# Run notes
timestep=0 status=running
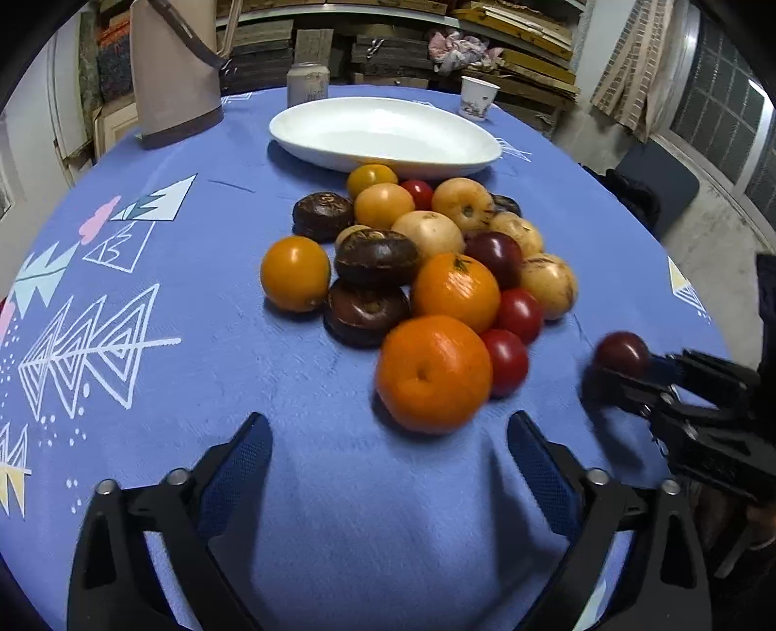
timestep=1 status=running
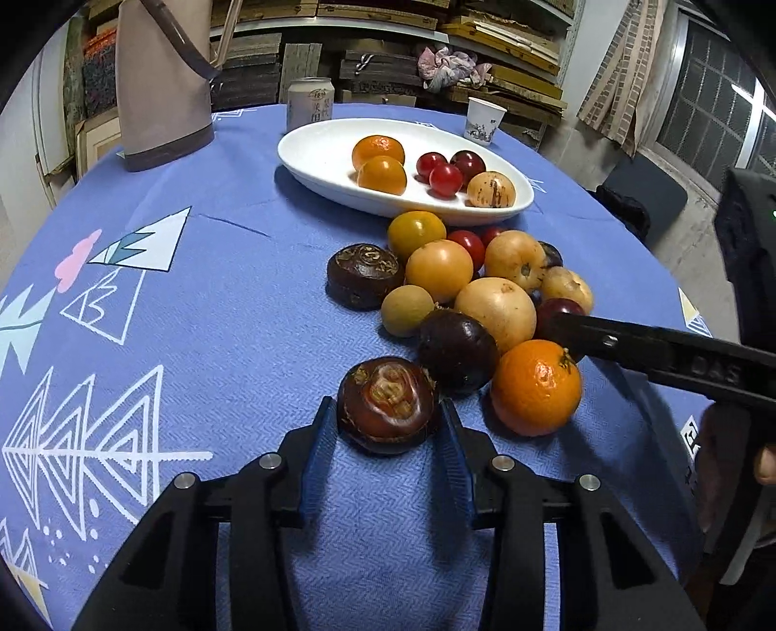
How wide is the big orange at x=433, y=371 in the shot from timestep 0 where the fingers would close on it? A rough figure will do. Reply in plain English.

The span of the big orange at x=433, y=371 in the shot from timestep 0 from edge to edge is 2 inches.

